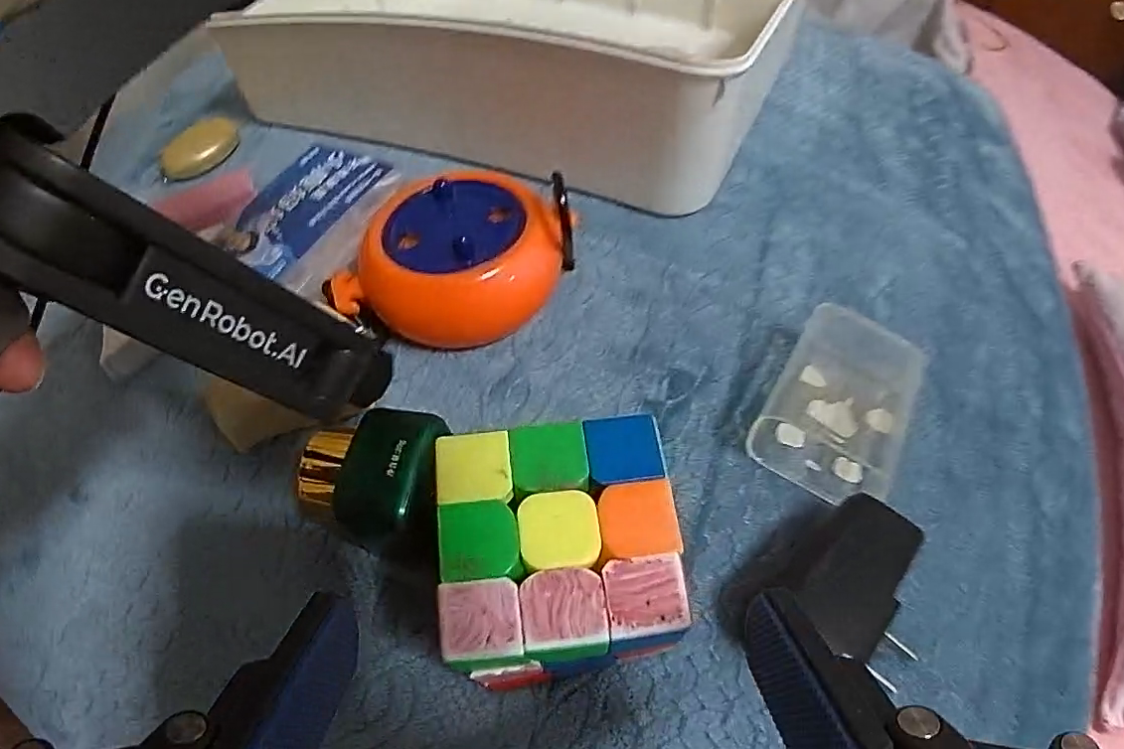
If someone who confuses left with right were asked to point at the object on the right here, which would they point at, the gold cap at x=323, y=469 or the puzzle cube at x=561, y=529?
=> the gold cap
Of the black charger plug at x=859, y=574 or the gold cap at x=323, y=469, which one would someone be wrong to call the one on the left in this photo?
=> the black charger plug
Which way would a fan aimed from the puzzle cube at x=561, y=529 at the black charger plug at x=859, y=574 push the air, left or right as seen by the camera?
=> right
